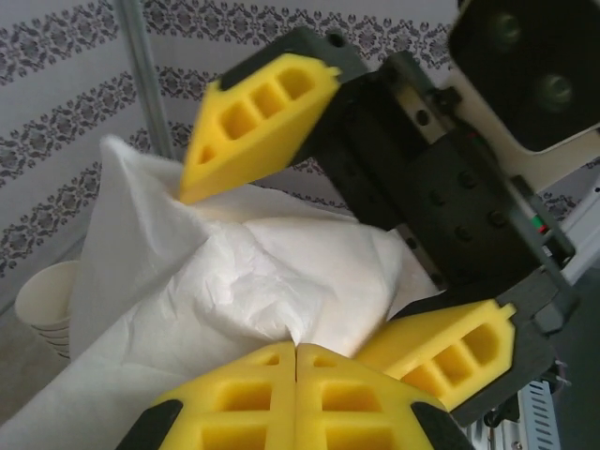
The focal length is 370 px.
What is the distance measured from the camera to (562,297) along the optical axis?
114mm

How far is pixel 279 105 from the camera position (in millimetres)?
120

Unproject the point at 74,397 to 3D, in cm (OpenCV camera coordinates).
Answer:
(-5.7, 4.4, 9.5)

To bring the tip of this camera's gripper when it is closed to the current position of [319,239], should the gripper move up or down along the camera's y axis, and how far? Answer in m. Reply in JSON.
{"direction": "up", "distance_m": 0.030}

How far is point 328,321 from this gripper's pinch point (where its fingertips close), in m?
0.025

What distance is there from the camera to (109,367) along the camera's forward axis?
0.312ft

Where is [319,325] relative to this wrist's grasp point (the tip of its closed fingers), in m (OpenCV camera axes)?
(0.007, -0.005, 0.018)

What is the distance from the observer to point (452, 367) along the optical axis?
0.110m

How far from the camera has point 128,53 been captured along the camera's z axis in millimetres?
768

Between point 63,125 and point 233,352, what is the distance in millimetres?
738

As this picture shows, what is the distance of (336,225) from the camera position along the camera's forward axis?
0.442 feet

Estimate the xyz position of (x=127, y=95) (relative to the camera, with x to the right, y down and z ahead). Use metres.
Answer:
(-0.362, -0.288, 0.794)

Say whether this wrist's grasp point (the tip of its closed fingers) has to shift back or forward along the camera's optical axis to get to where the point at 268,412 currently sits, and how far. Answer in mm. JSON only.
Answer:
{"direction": "back", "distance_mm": 33}

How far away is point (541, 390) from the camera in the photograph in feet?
1.726

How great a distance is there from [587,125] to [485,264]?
0.063m

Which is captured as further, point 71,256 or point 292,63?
point 71,256

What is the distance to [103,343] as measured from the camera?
9.6 cm

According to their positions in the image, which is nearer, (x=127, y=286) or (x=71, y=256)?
(x=127, y=286)

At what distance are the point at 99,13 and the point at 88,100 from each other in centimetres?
16.0

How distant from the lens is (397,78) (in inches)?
5.39

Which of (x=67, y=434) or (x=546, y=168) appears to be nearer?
(x=67, y=434)

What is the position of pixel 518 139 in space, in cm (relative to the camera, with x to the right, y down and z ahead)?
(6.0, -2.4, 9.8)

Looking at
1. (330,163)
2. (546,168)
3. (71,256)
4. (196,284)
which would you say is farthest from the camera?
(71,256)

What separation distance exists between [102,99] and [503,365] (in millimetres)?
828

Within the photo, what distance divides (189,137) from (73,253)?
0.371 metres

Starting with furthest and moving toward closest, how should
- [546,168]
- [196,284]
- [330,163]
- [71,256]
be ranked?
[71,256] → [330,163] → [546,168] → [196,284]

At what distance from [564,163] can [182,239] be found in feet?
0.373
